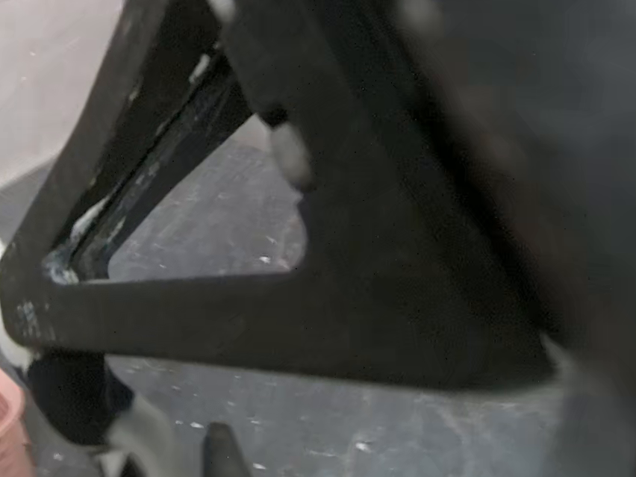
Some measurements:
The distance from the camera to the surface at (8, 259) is 3.4 in.
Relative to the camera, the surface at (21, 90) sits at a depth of 24.8 in.
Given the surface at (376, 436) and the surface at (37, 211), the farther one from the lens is the surface at (376, 436).
